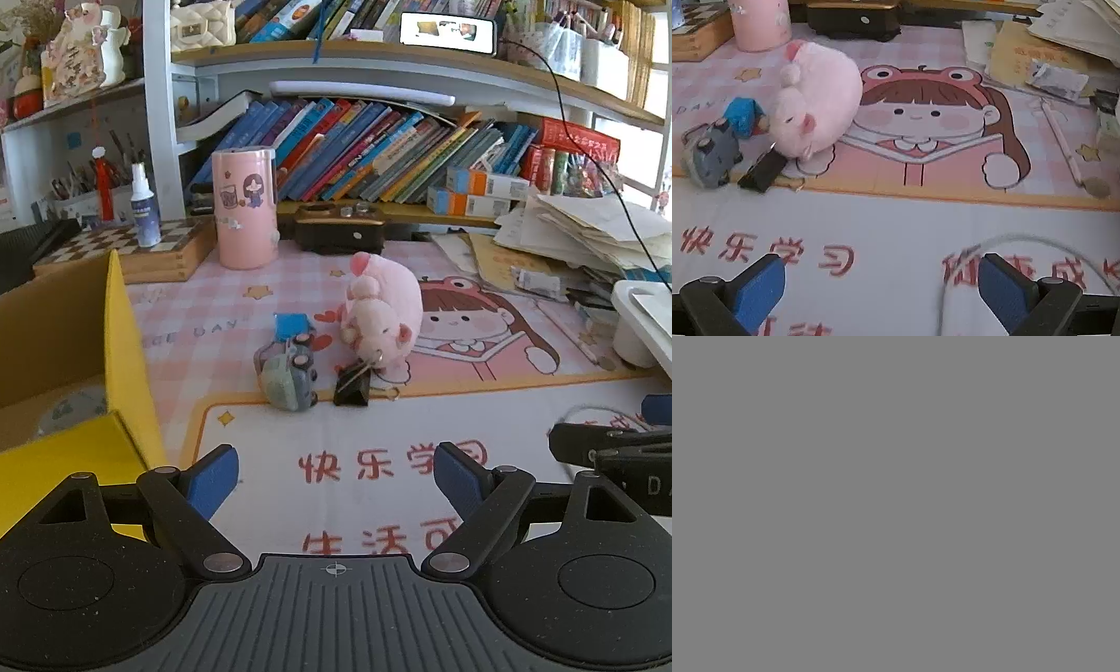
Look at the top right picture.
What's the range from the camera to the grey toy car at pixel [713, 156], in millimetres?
I'd say 301 millimetres.
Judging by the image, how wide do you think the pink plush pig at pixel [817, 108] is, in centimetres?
roughly 6.8 centimetres
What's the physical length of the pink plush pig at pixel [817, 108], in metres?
0.101 metres or so.
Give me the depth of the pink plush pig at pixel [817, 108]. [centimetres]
I'd estimate 30.8 centimetres.
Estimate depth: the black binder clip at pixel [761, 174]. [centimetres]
Close to 30.8 centimetres.
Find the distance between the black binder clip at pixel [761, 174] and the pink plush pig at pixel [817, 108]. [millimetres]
Approximately 69 millimetres.
